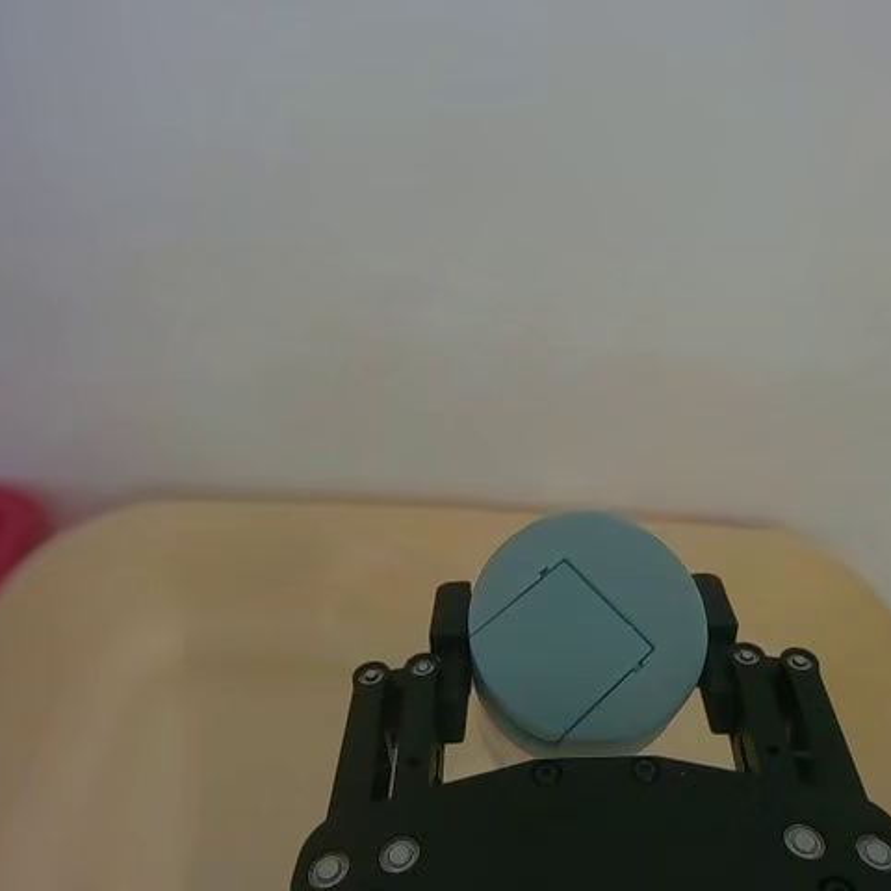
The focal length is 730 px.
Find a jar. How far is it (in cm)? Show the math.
Location: (585, 622)
Opposite edges: (468, 632), (706, 632)
Apparent span = 706 − 468 = 238 px
Physical span ≈ 4.9 cm
Distance from the camera = focal length × physical span ÷ apparent span = 730 × 4.9 ÷ 238 = 15.0 cm
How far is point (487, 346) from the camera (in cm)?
27.2
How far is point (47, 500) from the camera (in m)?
0.314
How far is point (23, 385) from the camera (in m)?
0.276
